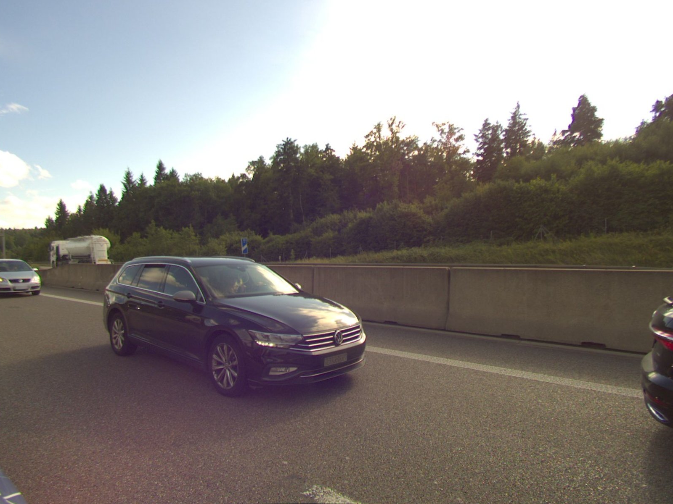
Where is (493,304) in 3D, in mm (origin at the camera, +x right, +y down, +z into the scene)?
(2780, 905, 7649)

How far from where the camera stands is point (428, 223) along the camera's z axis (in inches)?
1607

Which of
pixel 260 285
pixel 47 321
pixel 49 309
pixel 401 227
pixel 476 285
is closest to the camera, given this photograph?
pixel 260 285

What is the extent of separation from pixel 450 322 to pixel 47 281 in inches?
915

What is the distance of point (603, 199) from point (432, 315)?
30455 millimetres

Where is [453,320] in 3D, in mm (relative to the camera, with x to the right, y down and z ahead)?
(2183, 1242, 8023)

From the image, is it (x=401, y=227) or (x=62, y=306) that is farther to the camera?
(x=401, y=227)

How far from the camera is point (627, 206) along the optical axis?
31.4m

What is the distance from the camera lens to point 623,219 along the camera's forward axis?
101 feet

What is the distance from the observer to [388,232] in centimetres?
4161

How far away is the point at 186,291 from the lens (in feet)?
15.7

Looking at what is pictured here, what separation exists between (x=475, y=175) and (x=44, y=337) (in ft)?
196

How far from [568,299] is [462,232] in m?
31.2

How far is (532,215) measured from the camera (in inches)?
1340

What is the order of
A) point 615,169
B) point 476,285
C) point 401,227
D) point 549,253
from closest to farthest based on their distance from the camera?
point 476,285, point 549,253, point 615,169, point 401,227

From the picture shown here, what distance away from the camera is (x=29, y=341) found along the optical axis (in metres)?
7.17

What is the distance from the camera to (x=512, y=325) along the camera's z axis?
24.3 feet

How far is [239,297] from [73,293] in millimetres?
15127

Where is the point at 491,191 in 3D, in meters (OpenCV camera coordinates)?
(13.00, -4.98, 36.25)

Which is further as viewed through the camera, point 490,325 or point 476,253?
point 476,253

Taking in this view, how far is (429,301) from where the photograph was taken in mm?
8418

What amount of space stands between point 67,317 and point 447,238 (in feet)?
100

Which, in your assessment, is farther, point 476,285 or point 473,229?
point 473,229
